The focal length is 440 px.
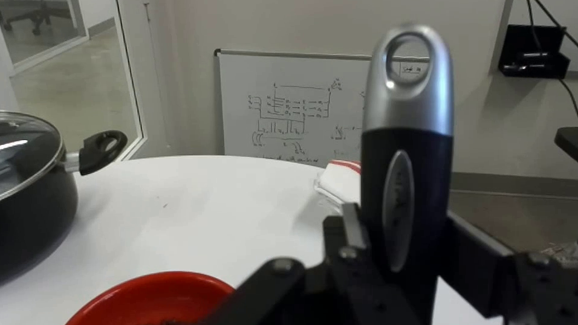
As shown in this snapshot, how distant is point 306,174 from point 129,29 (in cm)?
131.0

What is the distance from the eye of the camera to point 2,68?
40.98 inches

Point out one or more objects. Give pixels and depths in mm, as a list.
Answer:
- black spoon (407, 171): 138 mm
- wall (319, 8): 1749 mm

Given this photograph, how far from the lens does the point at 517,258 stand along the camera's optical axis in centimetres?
12.3

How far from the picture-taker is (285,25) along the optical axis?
1.806 m

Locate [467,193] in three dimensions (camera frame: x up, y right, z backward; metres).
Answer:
(-0.149, 0.873, -2.119)

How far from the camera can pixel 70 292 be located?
48.9 cm

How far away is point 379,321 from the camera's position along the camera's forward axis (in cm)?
9.2

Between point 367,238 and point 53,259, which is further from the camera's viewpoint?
point 53,259

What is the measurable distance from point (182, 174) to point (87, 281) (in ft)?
0.796

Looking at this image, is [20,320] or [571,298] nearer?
[571,298]

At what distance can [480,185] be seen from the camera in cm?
202.9

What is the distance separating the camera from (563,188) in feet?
6.526

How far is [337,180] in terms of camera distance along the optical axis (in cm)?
55.0

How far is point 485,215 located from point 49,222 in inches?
73.41

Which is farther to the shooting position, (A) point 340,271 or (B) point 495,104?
(B) point 495,104

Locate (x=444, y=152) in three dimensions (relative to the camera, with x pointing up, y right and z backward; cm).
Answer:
(0.3, 5.0, -13.9)

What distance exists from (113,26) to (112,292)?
1537mm
